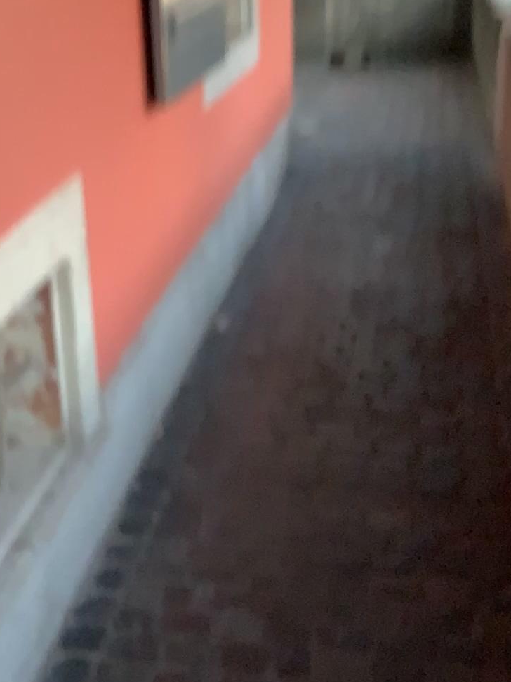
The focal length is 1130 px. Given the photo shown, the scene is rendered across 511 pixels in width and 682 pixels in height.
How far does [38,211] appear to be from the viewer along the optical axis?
2028 millimetres

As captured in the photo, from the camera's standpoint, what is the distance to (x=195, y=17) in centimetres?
311

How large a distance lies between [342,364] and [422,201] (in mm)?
1616

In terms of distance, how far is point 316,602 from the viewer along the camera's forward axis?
2196mm

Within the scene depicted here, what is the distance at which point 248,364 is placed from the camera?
3.25 metres

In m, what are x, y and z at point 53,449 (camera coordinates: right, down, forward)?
(-0.42, 0.23, 2.35)

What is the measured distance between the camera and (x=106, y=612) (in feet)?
7.12

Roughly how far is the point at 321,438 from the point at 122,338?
551 mm

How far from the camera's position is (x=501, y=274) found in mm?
3821

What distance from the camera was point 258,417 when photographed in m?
2.93

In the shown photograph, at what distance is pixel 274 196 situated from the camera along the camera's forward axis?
4.84 m

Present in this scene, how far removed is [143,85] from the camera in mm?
2777

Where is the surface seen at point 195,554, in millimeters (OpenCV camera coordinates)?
(-124, 441, 2347)

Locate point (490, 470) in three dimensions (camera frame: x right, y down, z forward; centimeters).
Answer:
(54, 30, 266)
